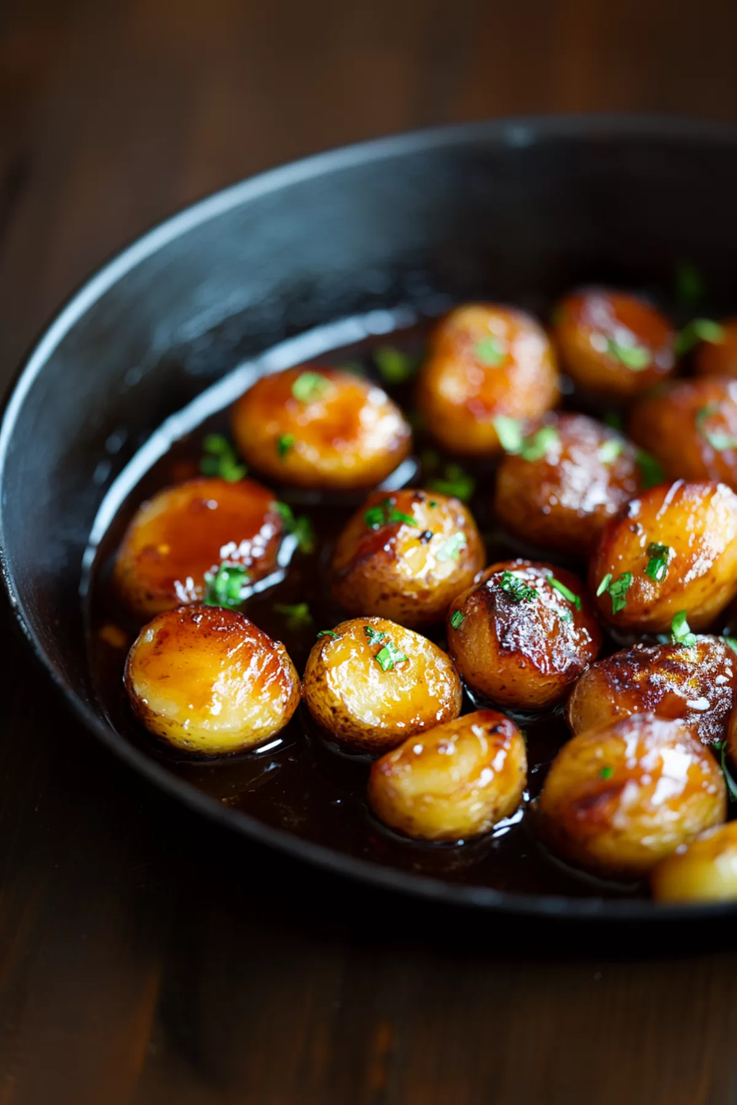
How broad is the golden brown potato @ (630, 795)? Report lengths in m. To grasp the golden brown potato @ (630, 795), the gripper must open about 0.03 m.
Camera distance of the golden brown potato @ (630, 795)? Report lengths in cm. The depth of the golden brown potato @ (630, 795) is 38 cm.
